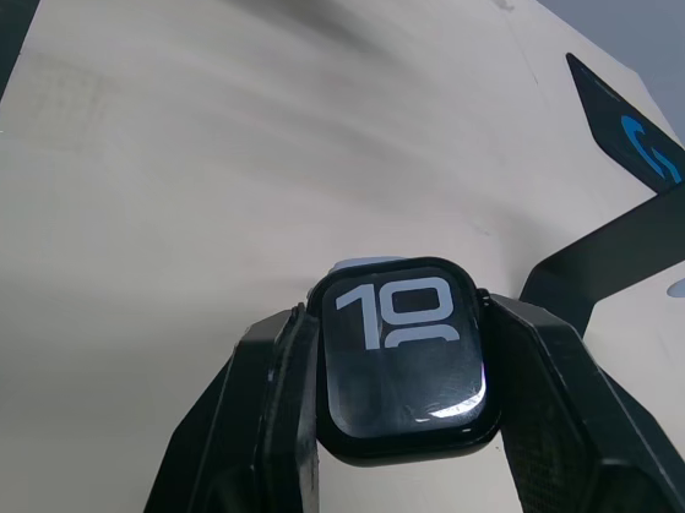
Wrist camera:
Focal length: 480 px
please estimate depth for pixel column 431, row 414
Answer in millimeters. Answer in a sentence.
The estimated depth of pixel column 431, row 414 from the camera is 84 millimeters.

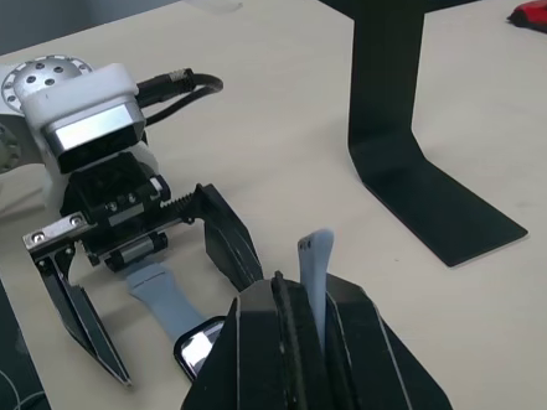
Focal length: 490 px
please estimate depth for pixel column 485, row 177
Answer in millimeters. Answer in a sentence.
The estimated depth of pixel column 485, row 177 from the camera is 337 millimeters.

